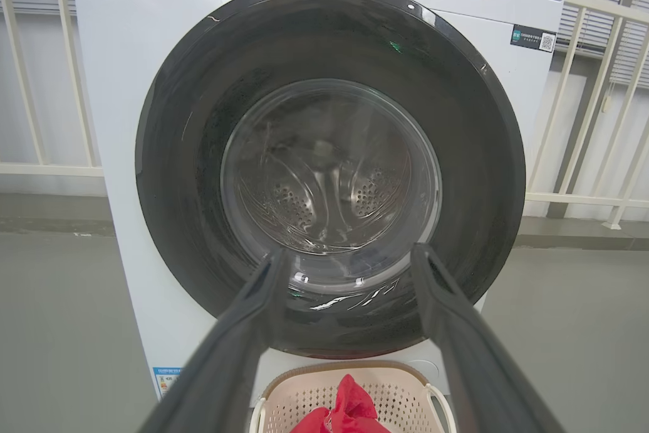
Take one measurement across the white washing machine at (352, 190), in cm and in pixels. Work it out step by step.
Actual span ≈ 57.0 cm
Edge pixels: (107, 190), (524, 190)
Span in the image = 524 − 107 = 417 px
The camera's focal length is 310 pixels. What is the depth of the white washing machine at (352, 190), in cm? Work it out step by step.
Depth = focal length × actual span ÷ span in the image = 310 × 57.0 ÷ 417 = 42.4 cm
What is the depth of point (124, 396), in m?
0.514
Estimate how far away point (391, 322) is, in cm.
47.8
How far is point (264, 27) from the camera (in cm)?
33.3
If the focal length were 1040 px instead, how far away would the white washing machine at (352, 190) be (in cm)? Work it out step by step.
Depth = focal length × actual span ÷ span in the image = 1040 × 57.0 ÷ 417 = 142.2 cm
